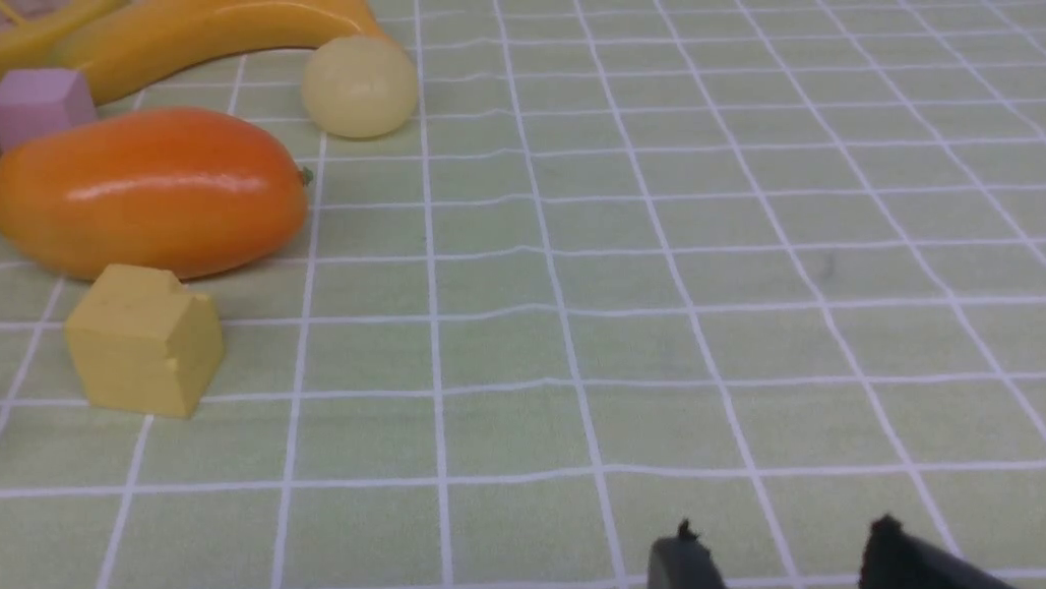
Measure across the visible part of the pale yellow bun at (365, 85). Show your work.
Real size ≈ 5.5 cm
Endpoints: (301, 85), (418, 85)
Apparent size = 418 − 301 = 117 px
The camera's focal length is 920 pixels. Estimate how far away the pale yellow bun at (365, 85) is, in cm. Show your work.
Depth = focal length × real size / apparent size = 920 × 5.5 / 117 = 43.2 cm
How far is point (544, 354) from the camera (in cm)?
32.8
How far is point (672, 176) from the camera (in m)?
0.41
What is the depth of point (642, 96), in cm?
46.9
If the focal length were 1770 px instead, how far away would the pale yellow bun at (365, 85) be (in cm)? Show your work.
Depth = focal length × real size / apparent size = 1770 × 5.5 / 117 = 83.2 cm
